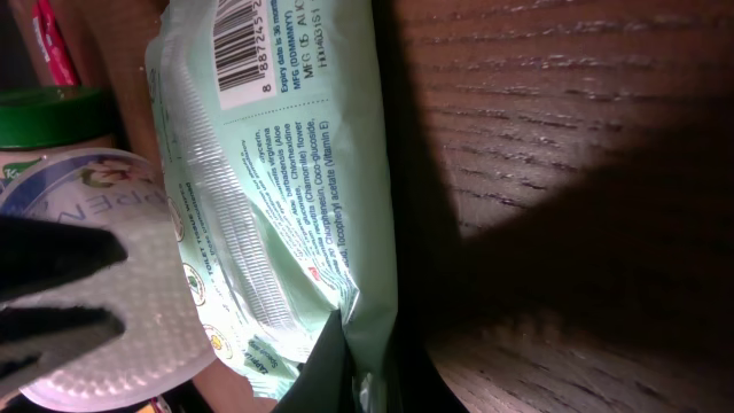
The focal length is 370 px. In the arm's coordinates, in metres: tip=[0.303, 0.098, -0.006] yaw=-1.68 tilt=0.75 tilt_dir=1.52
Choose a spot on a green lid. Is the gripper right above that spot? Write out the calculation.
Green lid: pixel (52, 116)
Where the gripper would land: (389, 319)
Gap right in the picture ~ -0.222 m
Gap up in the picture ~ 0.025 m
Picture right, in the arm's axes = (cos(yaw), sin(yaw)) = (cos(-1.68), sin(-1.68)) = (-0.109, -0.994)
Picture up, in the arm's axes = (-sin(yaw), cos(yaw)) = (0.994, -0.109)
Move = gap right * picture right + gap up * picture up = -0.222 * (-0.109, -0.994) + 0.025 * (0.994, -0.109) = (0.049, 0.218) m
Target = tip + move = (0.303, 0.098) + (0.049, 0.218) = (0.352, 0.316) m
Distance to move = sqrt(0.049**2 + 0.218**2) = 0.223 m
Lined up (within 0.02 m)? 0.223 >= 0.02, so no
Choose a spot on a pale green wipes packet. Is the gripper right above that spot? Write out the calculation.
Pale green wipes packet: pixel (264, 75)
Where the gripper would land: (389, 319)
Gap right in the picture ~ -0.016 m
Gap up in the picture ~ 0.064 m
Picture right, in the arm's axes = (cos(yaw), sin(yaw)) = (cos(-1.68), sin(-1.68)) = (-0.109, -0.994)
Picture up, in the arm's axes = (-sin(yaw), cos(yaw)) = (0.994, -0.109)
Move = gap right * picture right + gap up * picture up = -0.016 * (-0.109, -0.994) + 0.064 * (0.994, -0.109) = (0.065, 0.009) m
Target = tip + move = (0.303, 0.098) + (0.065, 0.009) = (0.368, 0.107) m
Distance to move = sqrt(0.065**2 + 0.009**2) = 0.066 m
Lined up (within 0.02 m)? 0.066 >= 0.02, so no
